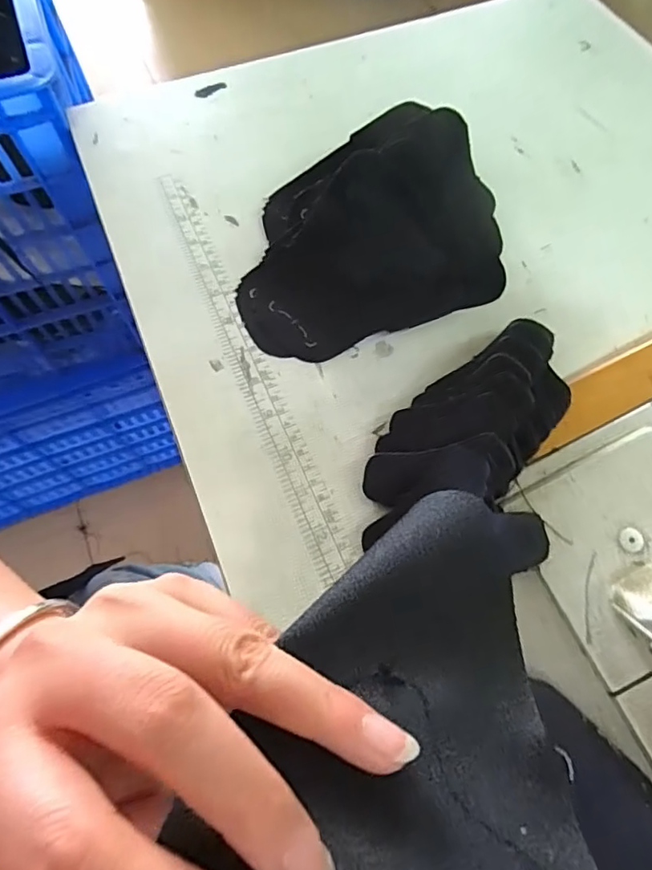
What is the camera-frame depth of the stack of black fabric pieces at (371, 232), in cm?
38.1
